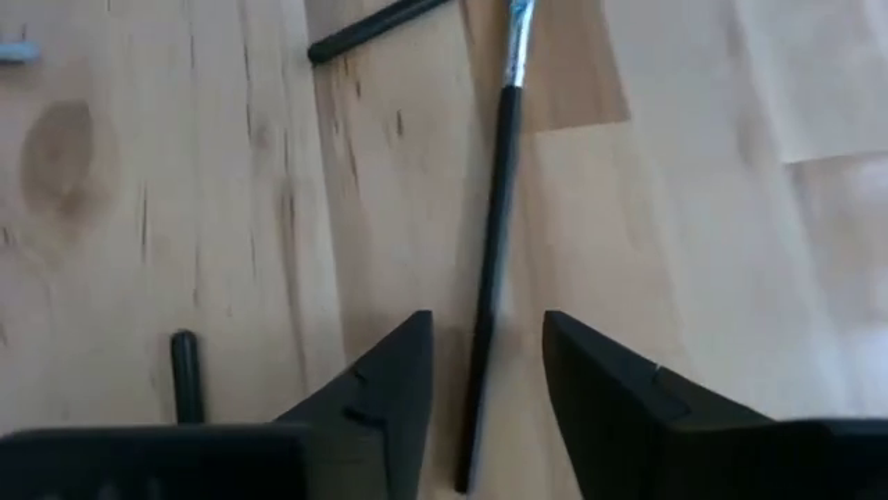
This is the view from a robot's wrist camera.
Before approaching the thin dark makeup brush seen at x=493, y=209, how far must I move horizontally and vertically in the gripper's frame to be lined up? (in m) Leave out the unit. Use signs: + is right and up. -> 0.001, 0.024
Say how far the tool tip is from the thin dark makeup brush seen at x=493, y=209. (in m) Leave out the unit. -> 0.032
